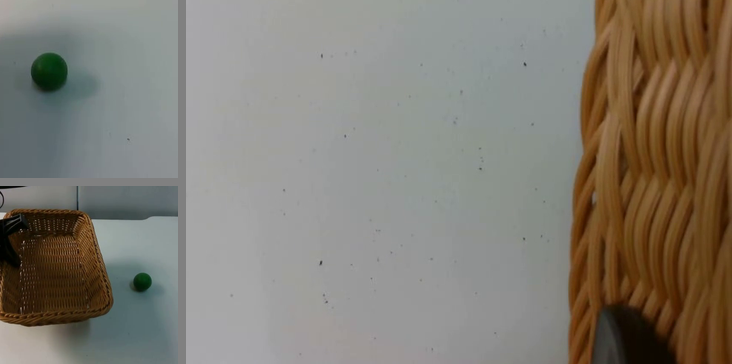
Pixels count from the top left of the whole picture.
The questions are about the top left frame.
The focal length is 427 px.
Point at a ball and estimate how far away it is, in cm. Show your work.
Location: (48, 71)
Opposite edges: (49, 52), (49, 91)
Apparent size = 91 − 52 = 39 px
Physical size ≈ 4.8 cm
Distance from the camera = focal length × physical size ÷ apparent size = 427 × 4.8 ÷ 39 = 52.6 cm
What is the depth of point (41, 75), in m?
0.501
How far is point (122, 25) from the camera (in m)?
0.587
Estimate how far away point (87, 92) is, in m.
0.518
